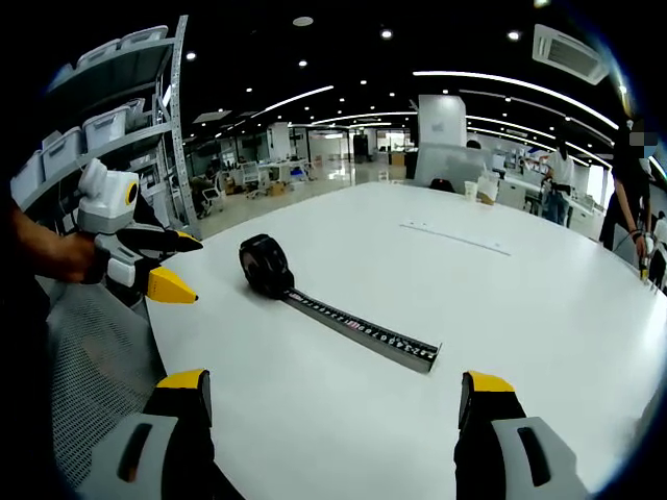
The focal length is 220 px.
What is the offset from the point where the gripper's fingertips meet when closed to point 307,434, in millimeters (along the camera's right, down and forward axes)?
(-28, 82, 21)

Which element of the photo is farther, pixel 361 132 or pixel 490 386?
pixel 361 132

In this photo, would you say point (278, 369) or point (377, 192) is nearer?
point (278, 369)

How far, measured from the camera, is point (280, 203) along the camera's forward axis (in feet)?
11.132

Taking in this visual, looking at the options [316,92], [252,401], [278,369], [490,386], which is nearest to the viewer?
[490,386]

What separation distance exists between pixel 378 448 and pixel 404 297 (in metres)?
0.210

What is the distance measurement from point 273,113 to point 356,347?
234.45 inches

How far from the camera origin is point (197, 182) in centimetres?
295.3

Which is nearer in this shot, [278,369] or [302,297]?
[278,369]

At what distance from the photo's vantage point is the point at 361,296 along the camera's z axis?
31.1 cm

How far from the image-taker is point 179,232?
9.89 inches

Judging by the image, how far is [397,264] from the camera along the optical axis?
1.261 feet

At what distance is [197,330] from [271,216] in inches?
19.31

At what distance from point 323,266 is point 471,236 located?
385 millimetres

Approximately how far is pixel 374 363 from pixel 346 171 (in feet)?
16.282

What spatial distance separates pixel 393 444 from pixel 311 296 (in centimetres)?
22.6

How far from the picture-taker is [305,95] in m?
3.613

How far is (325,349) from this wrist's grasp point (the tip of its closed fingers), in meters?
0.113

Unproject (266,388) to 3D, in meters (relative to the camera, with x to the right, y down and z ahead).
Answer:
(-0.070, 0.122, 0.189)

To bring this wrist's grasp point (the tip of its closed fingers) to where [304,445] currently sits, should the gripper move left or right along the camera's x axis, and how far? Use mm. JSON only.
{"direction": "left", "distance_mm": 31}

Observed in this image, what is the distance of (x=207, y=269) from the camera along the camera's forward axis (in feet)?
1.340

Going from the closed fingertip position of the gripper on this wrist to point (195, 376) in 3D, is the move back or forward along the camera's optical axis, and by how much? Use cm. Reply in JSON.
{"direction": "back", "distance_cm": 4.7}

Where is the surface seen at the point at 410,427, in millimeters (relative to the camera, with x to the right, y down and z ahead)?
(63, 140, 146)

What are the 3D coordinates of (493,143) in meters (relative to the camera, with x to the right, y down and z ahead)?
(4.347, -3.415, 4.254)

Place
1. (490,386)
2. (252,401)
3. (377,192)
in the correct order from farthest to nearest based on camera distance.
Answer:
(377,192) > (252,401) > (490,386)

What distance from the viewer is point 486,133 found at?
4.306m

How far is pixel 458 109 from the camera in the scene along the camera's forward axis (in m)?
3.485
